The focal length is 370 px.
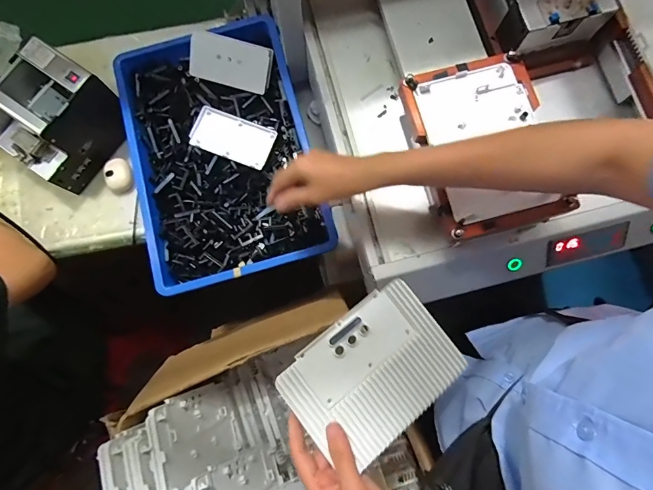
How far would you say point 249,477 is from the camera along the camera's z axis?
59.8cm

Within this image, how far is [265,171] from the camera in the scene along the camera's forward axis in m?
0.630

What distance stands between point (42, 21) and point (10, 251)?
0.538 m

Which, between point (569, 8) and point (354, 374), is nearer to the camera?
point (354, 374)

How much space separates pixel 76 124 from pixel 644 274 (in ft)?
4.088

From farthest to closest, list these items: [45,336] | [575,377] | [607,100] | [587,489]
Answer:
[45,336]
[607,100]
[575,377]
[587,489]

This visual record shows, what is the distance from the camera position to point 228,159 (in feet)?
2.040

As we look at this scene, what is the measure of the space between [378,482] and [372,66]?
0.667m

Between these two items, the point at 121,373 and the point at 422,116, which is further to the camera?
the point at 121,373

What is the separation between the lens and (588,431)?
21.5 cm

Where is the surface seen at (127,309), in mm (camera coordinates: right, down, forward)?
(-550, 177, 1015)

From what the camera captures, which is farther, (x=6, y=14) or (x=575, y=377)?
(x=6, y=14)

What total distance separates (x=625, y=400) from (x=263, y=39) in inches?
26.32

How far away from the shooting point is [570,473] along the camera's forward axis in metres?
0.212

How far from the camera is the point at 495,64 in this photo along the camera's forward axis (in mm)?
465

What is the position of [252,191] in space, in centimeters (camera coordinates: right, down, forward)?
(-12.6, -9.0, 62.6)

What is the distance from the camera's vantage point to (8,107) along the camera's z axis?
0.551 m

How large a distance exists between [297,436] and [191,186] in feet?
1.377

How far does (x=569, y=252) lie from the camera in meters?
0.510

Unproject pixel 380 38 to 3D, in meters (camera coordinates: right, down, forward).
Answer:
(0.081, -0.308, 0.548)

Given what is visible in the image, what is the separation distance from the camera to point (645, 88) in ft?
1.539

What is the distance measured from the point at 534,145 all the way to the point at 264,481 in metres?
0.639

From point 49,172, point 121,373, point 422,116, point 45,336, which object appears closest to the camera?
point 422,116
